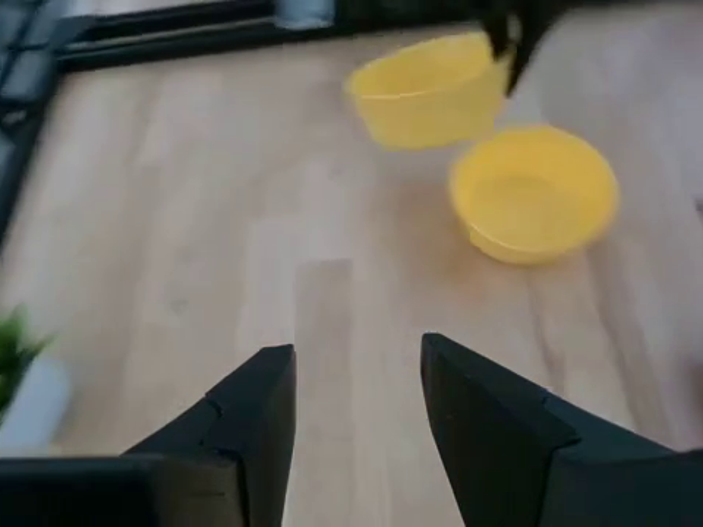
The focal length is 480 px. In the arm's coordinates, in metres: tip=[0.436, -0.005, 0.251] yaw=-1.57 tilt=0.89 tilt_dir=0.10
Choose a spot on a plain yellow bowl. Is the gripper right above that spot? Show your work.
Plain yellow bowl: pixel (428, 92)
Spot straight below the gripper: (375, 481)
Error right in the image ≈ 0.052 m
Error up in the image ≈ 0.207 m
Image right, in the arm's axes = (cos(yaw), sin(yaw)) = (cos(-1.57), sin(-1.57)) = (0.001, -1.000)
Image up, in the arm's axes = (-sin(yaw), cos(yaw)) = (1.000, 0.001)
Move = error right × image right + error up × image up = 0.052 × (0.001, -1.000) + 0.207 × (1.000, 0.001) = (0.207, -0.052) m
New position = tip + move = (0.436, -0.005) + (0.207, -0.052) = (0.643, -0.057) m
Length of the move = √(0.207² + (-0.052)²) = 0.213 m
Lined up (within 0.02 m)? 0.213 ≥ 0.02, so no
